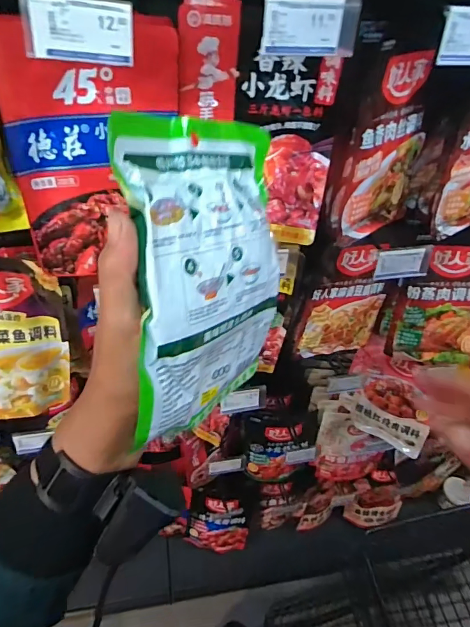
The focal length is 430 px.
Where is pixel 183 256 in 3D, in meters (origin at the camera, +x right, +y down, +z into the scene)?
(-0.030, -0.033, 0.247)

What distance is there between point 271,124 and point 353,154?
0.103 m

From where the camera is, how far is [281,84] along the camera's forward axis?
1.594 ft

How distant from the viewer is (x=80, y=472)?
0.282 meters

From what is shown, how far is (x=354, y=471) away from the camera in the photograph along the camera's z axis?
3.692ft

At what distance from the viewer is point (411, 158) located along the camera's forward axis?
1.908 feet

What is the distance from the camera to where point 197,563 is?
4.442ft

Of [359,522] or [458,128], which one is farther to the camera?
[359,522]

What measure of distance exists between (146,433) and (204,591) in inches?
53.42

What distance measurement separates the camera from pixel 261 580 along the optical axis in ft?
4.654

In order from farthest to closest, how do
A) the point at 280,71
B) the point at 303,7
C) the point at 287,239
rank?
the point at 287,239
the point at 280,71
the point at 303,7

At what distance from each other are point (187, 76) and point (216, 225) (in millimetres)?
290

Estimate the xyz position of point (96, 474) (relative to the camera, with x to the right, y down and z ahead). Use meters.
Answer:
(-0.092, 0.108, 0.285)

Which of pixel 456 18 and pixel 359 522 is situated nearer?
pixel 456 18

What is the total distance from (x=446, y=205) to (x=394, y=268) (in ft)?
0.453

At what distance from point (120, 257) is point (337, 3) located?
285 mm

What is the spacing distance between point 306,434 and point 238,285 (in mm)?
888

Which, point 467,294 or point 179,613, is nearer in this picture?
point 467,294

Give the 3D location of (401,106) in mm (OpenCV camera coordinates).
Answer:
(200, -248, 511)

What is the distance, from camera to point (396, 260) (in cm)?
54.5

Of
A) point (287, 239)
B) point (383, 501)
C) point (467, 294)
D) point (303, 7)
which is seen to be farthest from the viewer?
point (383, 501)

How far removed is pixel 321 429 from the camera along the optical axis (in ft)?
3.412

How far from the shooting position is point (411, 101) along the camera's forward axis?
0.519m
